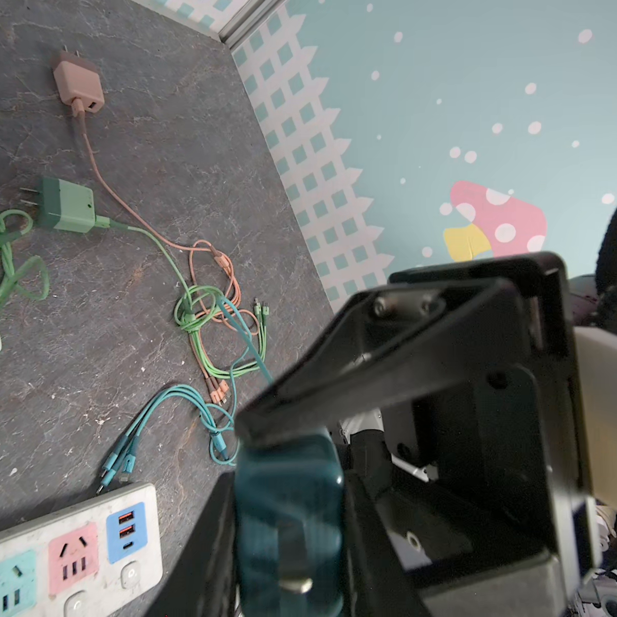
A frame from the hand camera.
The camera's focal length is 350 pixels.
Which is nearer to bumping into the bottom border of the picture: the plug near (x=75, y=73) or the long white power strip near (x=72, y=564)?
the long white power strip
If this picture were rotated 90 degrees counterclockwise, which of the plug or the long white power strip would be further left?
the plug
Making a collage where they overlap and the real depth order is kept, which of the plug or the long white power strip goes in front?
the long white power strip
Suppose the image is cut in two down the middle and only the right piece is saved. Is the plug in the saved piece?
no
If this photo were mirrored left to right, would the long white power strip end up on the left half?
no
